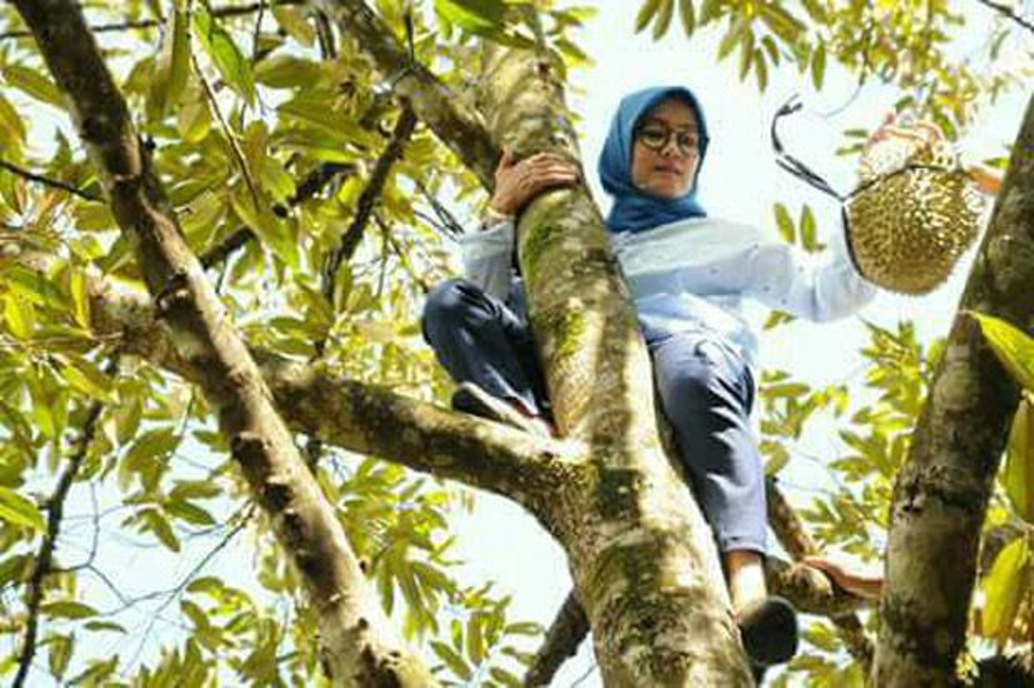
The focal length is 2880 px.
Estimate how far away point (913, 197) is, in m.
4.762
